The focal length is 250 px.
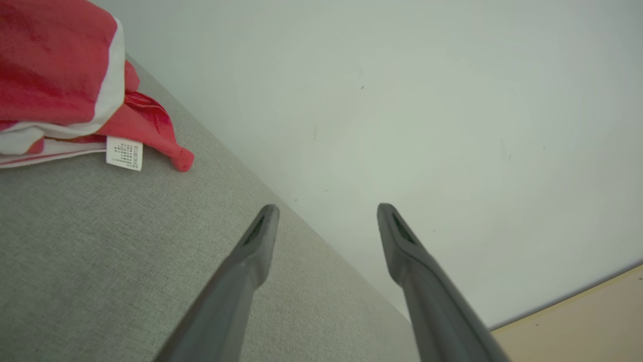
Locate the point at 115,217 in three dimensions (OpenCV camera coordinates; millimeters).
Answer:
(-152, 19, 178)

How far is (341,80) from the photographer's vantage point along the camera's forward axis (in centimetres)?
58.2

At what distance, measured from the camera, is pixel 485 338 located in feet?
0.177

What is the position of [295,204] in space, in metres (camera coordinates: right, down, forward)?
(-0.081, 0.038, 0.760)

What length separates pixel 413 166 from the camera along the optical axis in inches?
28.59

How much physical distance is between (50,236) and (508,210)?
42.65 inches

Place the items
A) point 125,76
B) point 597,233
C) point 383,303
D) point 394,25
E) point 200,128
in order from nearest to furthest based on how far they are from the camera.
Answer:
point 125,76, point 200,128, point 394,25, point 383,303, point 597,233

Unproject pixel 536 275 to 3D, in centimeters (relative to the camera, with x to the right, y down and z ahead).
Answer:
(97.2, 37.8, 108.5)

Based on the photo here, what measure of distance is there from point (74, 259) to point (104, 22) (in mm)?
158

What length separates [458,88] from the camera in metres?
0.620

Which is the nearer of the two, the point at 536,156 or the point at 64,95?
the point at 64,95

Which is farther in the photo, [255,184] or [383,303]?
[383,303]

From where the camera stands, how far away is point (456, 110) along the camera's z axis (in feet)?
2.132

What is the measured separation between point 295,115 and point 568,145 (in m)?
0.842

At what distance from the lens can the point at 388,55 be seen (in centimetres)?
56.5

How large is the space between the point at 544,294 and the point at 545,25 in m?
1.243

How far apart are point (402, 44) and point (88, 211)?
0.629 metres

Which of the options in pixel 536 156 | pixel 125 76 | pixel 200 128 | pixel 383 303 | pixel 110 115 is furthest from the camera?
pixel 536 156

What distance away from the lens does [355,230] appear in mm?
838

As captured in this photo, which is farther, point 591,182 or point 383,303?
point 591,182

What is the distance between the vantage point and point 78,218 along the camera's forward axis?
157mm

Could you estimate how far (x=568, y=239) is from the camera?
974 millimetres

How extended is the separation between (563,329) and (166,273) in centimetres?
162.5
